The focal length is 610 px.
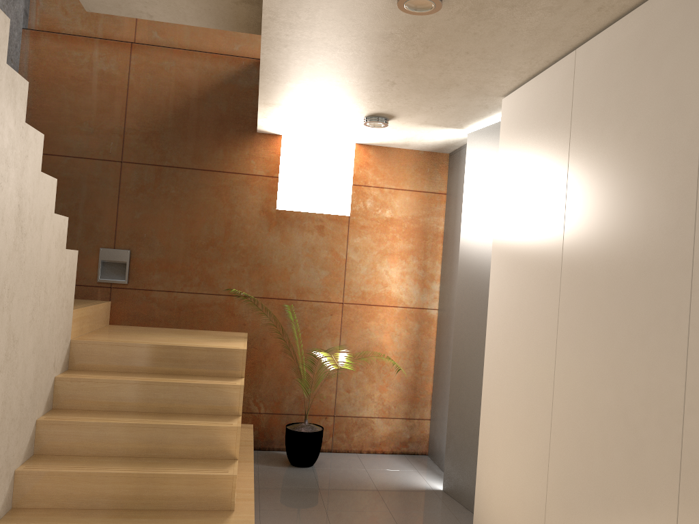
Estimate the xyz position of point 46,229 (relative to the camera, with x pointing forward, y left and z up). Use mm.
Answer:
(3078, 1539, 165)

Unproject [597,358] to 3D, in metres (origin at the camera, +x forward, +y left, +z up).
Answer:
(2.34, -0.96, -0.37)

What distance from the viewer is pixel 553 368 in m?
2.66

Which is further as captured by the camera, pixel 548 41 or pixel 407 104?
pixel 407 104

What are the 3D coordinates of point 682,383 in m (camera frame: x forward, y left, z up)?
(1.88, -1.03, -0.38)

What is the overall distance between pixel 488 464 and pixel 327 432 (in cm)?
189

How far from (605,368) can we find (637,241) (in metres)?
0.49

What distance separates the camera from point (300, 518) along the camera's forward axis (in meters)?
3.54

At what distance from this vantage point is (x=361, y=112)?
13.2ft

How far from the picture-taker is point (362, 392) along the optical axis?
4947 millimetres

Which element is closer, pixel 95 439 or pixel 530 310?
pixel 530 310

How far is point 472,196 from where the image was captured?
4.13m

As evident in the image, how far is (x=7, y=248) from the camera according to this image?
2607mm

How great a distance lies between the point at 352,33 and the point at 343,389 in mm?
3012

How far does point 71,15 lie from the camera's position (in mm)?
4716

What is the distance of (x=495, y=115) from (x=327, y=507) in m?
2.68

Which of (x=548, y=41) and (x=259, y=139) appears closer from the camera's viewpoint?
(x=548, y=41)

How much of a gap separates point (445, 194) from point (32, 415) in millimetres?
3418

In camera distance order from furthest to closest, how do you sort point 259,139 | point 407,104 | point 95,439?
point 259,139
point 407,104
point 95,439

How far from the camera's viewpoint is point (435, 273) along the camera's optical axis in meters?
5.06

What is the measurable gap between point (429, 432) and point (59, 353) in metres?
2.95

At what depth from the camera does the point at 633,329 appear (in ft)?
6.99

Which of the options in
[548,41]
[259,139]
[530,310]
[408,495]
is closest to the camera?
[548,41]
